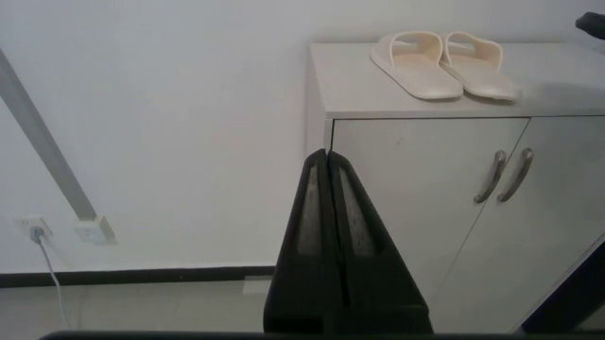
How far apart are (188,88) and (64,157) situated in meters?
0.283

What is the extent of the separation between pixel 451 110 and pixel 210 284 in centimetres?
73.2

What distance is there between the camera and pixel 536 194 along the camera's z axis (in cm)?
38.5

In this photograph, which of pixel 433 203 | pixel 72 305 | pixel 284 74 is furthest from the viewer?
pixel 72 305

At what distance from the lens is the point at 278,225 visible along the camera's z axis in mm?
706

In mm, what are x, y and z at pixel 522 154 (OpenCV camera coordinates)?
(252, -22, 343)

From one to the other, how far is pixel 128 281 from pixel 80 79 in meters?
0.538

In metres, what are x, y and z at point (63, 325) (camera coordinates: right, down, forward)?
(-0.568, 0.365, 0.723)

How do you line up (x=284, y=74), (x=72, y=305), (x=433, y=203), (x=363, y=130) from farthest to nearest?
(x=72, y=305) > (x=284, y=74) > (x=433, y=203) > (x=363, y=130)

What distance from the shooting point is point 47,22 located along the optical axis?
430 mm

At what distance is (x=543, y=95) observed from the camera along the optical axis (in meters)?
0.340

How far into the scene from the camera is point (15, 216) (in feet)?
2.106

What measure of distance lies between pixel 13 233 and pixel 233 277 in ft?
1.640

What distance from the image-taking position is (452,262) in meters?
0.469

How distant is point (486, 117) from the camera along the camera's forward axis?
310 millimetres

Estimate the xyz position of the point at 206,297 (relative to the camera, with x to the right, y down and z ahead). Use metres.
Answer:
(-0.243, 0.319, 0.787)

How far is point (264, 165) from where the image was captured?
60.2cm

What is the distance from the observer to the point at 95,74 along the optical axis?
1.566ft

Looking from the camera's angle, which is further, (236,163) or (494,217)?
(236,163)

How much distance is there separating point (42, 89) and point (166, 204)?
290 millimetres

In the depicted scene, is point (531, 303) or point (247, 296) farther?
point (247, 296)

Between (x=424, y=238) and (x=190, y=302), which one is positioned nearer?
(x=424, y=238)

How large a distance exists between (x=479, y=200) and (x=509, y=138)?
8.6 cm
